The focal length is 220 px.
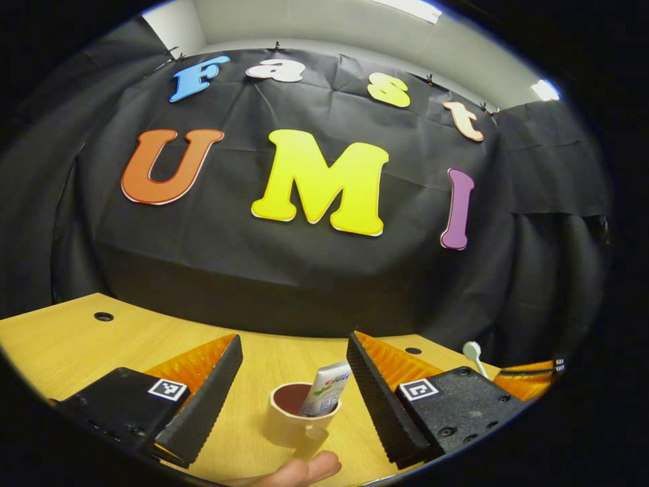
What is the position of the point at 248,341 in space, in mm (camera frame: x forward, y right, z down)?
(438, -173, 262)

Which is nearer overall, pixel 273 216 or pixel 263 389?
pixel 263 389

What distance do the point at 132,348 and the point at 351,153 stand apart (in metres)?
0.755

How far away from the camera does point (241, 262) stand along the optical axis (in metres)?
0.477

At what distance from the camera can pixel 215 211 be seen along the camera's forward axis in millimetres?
472

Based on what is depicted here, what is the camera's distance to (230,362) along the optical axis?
0.102 m

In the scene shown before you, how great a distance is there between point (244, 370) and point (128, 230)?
0.472 metres

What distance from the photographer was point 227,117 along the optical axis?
512mm

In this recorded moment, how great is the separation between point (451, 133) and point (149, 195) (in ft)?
3.583

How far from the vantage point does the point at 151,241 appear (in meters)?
0.405

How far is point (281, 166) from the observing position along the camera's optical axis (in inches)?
20.93

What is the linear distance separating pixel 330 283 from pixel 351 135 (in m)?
0.507

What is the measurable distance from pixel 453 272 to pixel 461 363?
35.2 cm

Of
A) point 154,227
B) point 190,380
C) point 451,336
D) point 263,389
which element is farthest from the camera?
point 451,336

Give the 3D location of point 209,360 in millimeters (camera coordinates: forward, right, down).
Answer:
(88, -60, 72)

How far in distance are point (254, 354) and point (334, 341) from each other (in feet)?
0.771

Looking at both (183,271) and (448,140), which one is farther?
(448,140)

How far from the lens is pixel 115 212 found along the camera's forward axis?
0.369 m

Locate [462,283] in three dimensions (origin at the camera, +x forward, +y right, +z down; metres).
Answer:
(0.646, 0.497, 0.150)

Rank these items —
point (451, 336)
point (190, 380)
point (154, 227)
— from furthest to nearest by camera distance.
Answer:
point (451, 336) → point (154, 227) → point (190, 380)

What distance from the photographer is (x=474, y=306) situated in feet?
2.036

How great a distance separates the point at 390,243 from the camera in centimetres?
58.4
